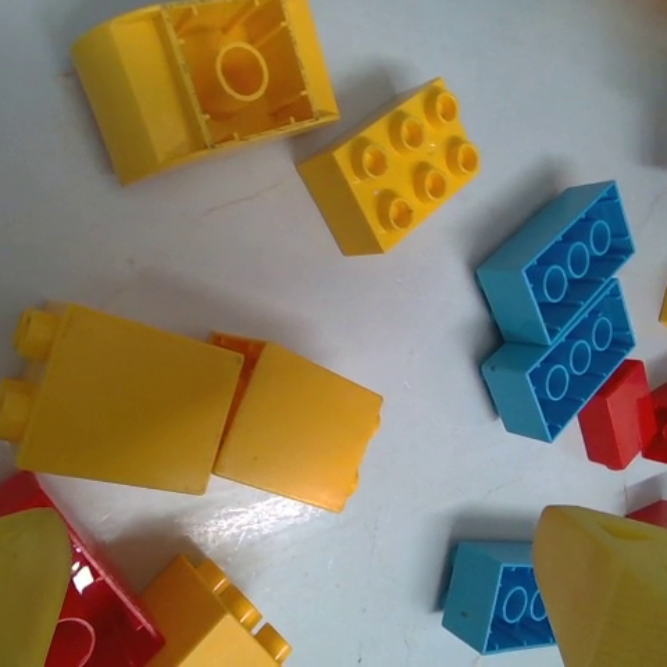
| the six-stud yellow brick @ (395, 167) measured width | 32 millimeters |
| the flat-backed yellow brick @ (124, 396) depth value | 106 millimeters |
| the six-stud yellow brick @ (395, 167) long side | 51 millimeters |
| nearer the camera, the red brick @ (89, 619) or the six-stud yellow brick @ (395, 167) | the red brick |
| viewer distance to the overturned hollow yellow brick @ (207, 84) | 124 millimeters |
